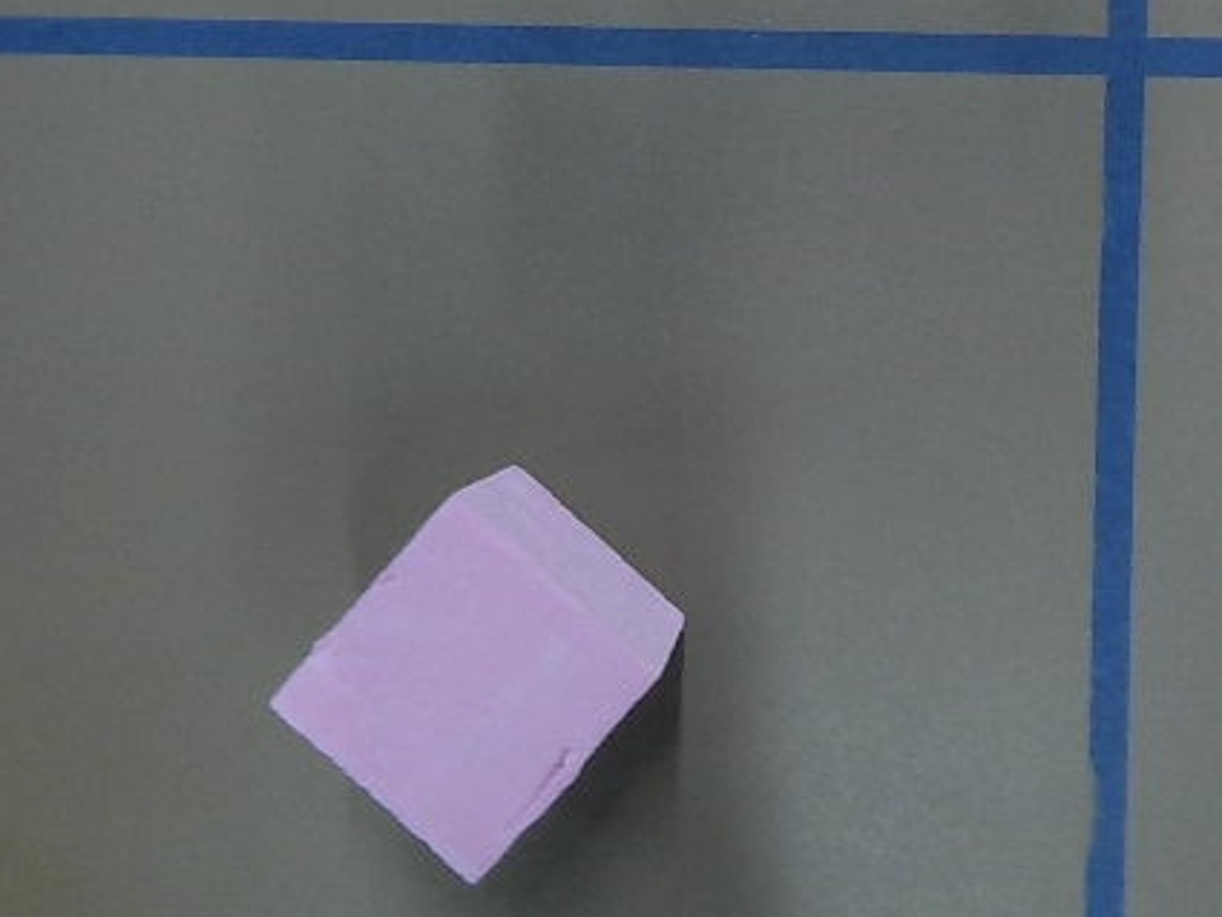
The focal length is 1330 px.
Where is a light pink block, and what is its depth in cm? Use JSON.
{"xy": [504, 645], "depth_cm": 28.4}
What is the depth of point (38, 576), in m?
0.35
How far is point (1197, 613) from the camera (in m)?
0.34
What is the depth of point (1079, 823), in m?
0.34
